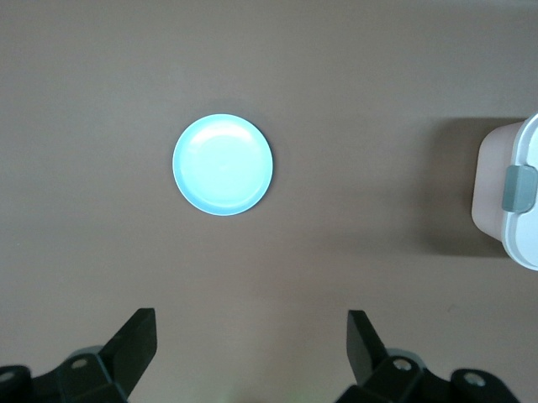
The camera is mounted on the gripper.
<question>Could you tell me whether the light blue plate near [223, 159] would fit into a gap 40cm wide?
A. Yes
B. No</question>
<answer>A. Yes</answer>
